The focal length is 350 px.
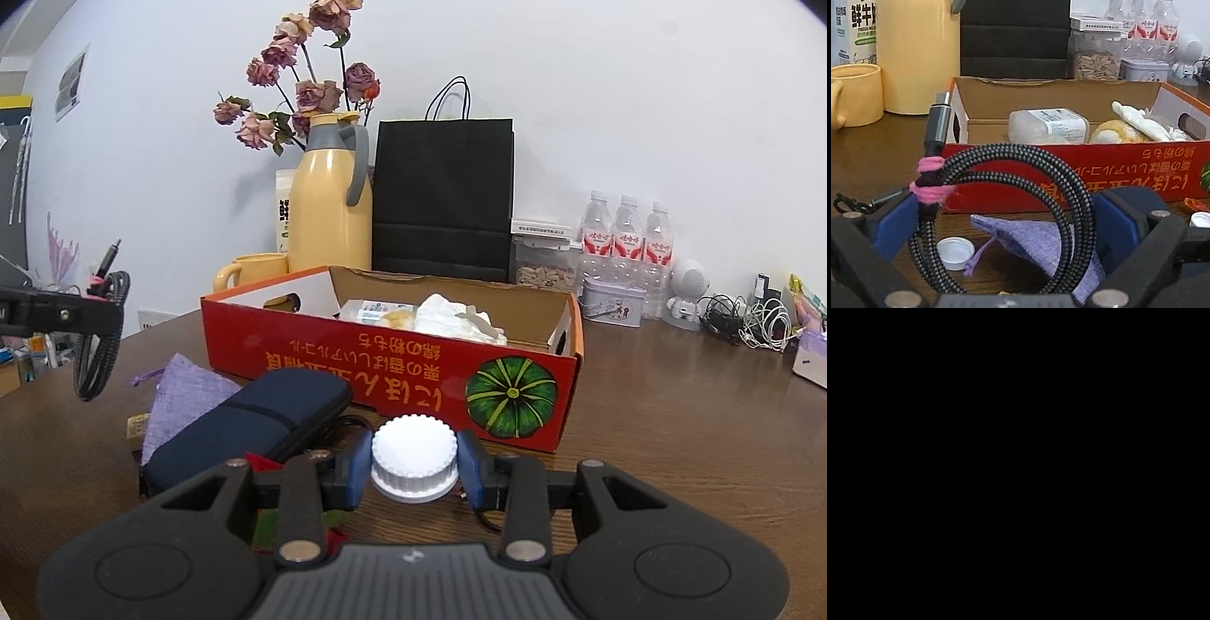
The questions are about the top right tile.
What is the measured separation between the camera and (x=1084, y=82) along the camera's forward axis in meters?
0.513

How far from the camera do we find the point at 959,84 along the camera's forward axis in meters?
0.489

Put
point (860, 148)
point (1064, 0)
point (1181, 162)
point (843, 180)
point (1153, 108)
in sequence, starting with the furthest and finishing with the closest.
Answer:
1. point (1064, 0)
2. point (1153, 108)
3. point (860, 148)
4. point (843, 180)
5. point (1181, 162)

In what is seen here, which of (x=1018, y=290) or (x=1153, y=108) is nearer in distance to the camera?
(x=1018, y=290)

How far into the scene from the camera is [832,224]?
0.089 metres

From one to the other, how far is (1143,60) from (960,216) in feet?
1.974

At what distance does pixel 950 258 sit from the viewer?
25.8 cm

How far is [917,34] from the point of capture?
0.489 meters

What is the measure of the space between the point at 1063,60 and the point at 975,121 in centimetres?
27.7

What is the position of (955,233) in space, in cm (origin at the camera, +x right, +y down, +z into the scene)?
(-5.5, 6.9, 29.8)

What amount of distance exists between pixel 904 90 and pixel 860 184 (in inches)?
8.39

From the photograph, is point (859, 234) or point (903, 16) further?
point (903, 16)

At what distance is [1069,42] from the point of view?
2.338ft

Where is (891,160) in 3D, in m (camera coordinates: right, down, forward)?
(-0.153, 0.011, 0.403)

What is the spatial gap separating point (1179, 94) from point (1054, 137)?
0.215 meters

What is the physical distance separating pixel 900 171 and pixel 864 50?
0.295 meters

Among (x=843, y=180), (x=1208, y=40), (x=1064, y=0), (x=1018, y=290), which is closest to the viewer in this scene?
(x=1018, y=290)

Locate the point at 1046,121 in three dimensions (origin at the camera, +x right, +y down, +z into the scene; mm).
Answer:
(30, -39, 420)

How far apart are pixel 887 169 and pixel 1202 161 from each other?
340 mm

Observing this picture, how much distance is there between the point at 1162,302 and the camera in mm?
61

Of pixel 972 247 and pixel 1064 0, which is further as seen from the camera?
pixel 1064 0

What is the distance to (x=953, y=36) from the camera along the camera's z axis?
1.723 feet

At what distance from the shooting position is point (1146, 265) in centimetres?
7.6
